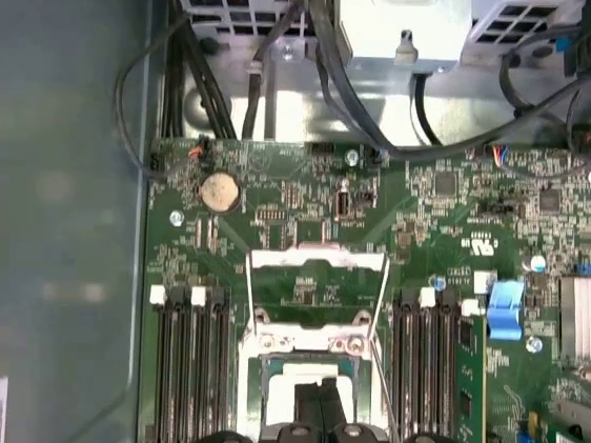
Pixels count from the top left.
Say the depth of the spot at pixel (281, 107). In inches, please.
9.7 inches
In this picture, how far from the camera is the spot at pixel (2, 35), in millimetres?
110 millimetres
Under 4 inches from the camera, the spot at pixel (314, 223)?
nope
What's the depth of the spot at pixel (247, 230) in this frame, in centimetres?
22.6 centimetres
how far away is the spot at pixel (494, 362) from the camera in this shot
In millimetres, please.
222 millimetres
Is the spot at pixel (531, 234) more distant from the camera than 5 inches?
yep
